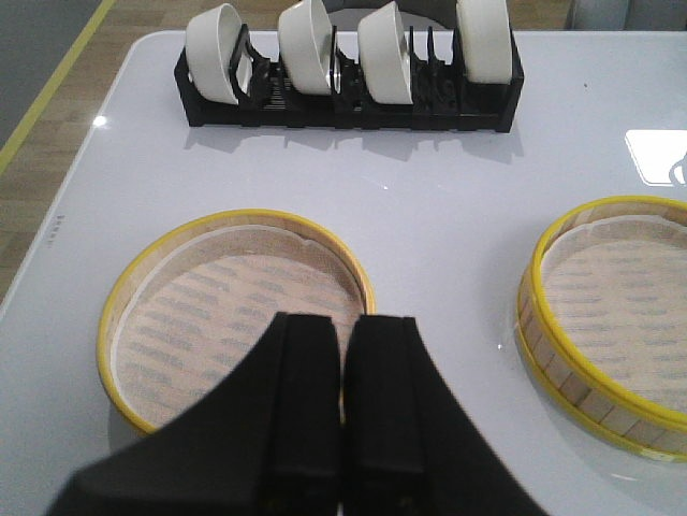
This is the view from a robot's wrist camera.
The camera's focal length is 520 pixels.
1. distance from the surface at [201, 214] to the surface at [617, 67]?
about 59.1 centimeters
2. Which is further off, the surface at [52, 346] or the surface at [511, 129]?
the surface at [511, 129]
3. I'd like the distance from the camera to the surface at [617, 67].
about 72.9 centimeters
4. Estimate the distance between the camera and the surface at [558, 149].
about 62.9 centimeters
